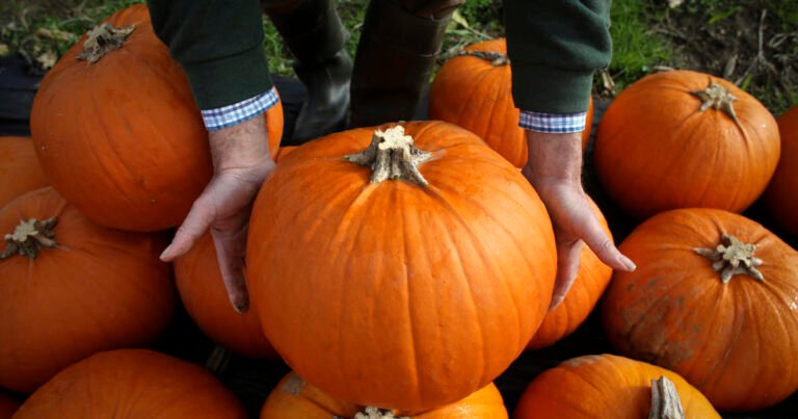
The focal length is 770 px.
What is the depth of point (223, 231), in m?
1.061
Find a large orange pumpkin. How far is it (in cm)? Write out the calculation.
Pixel: (400, 263)
Edges: (248, 253), (552, 276)
Apparent size = sqrt((552 - 248)^2 + (276 - 253)^2) = 305 px
Real size: about 34.0 cm
Distance from the camera = focal length * real size / apparent size = 770 * 34.0 / 305 = 85.8 cm
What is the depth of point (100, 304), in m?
1.164
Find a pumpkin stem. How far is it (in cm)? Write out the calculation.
Pixel: (392, 157)
Edges: (344, 156), (427, 159)
Apparent size = sqrt((427 - 344)^2 + (159 - 156)^2) = 83 px
Real size: about 9.4 cm
Distance from the camera = focal length * real size / apparent size = 770 * 9.4 / 83 = 87.2 cm
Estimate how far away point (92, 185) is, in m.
1.081
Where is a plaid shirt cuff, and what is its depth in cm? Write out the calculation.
Pixel: (239, 110)
Edges: (205, 123), (278, 97)
Apparent size = sqrt((278 - 205)^2 + (123 - 97)^2) = 77 px
Real size: about 10.4 cm
Distance from the camera = focal length * real size / apparent size = 770 * 10.4 / 77 = 104.0 cm
